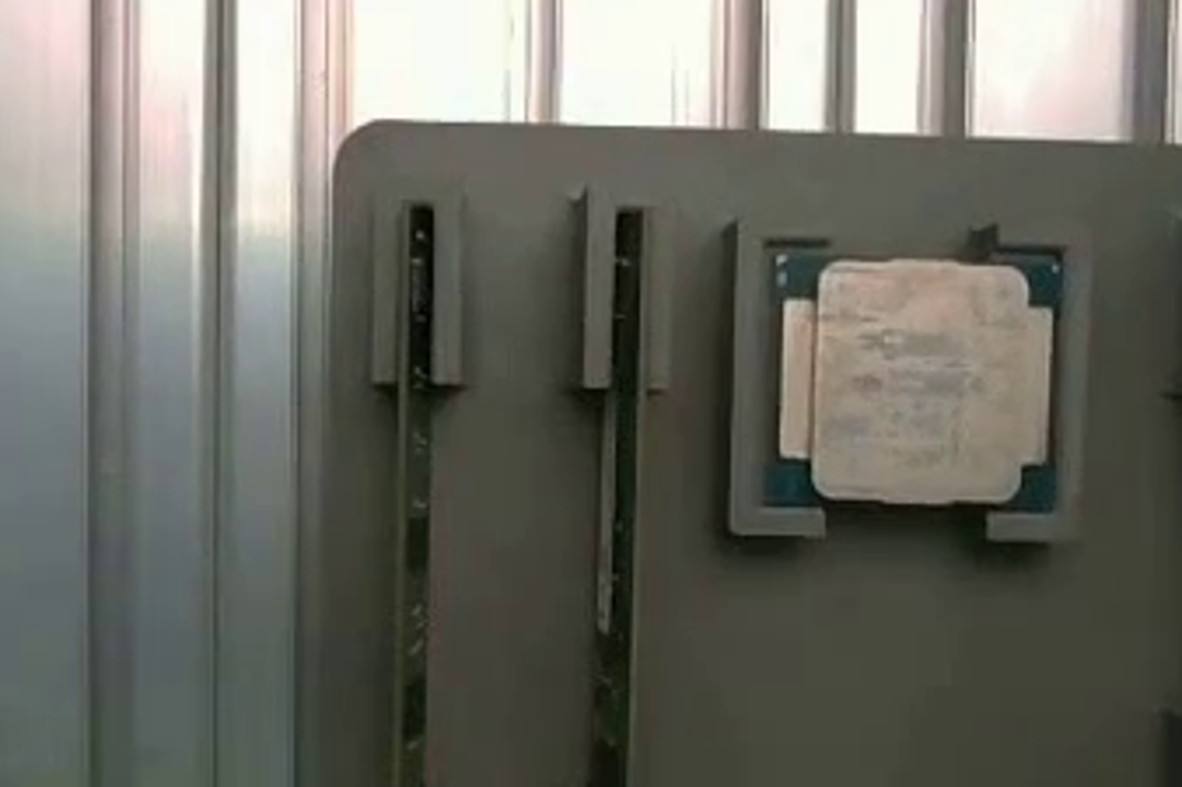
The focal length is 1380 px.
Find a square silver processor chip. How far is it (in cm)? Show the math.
Position in the image: (931, 355)
Endpoints: (930, 264), (930, 501)
Span in the image = 501 - 264 = 237 px
Physical span ≈ 4.2 cm
Distance = focal length × physical span / span in the image = 1380 × 4.2 / 237 = 24.5 cm
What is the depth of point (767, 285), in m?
0.249
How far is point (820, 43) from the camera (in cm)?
26.4
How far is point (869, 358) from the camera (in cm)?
24.5
